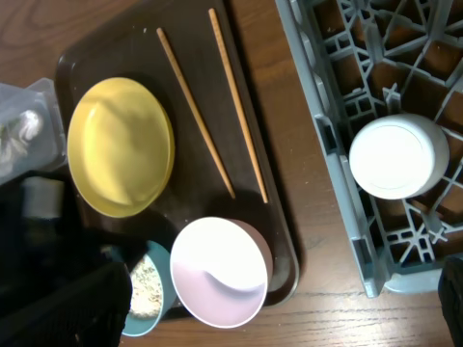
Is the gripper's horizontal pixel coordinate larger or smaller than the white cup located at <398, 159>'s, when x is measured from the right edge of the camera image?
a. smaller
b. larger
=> b.
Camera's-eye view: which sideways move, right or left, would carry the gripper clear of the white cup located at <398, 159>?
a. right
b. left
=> b.
